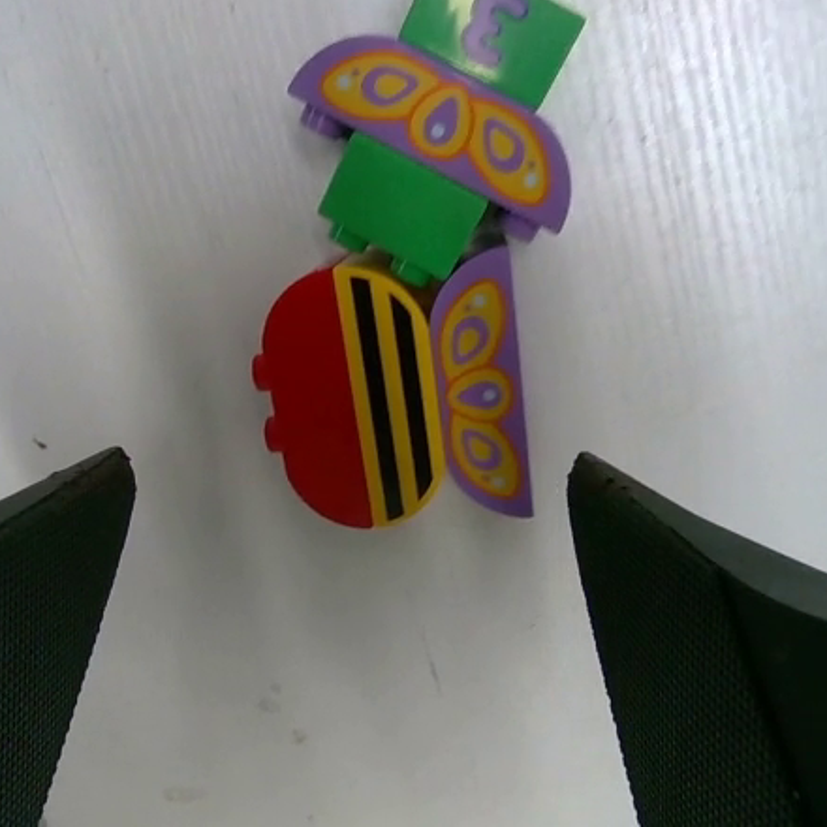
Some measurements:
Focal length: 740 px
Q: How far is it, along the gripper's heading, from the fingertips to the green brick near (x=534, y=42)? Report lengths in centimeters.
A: 6.0 cm.
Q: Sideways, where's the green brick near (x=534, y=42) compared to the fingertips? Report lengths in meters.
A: 0.036 m to the right or so.
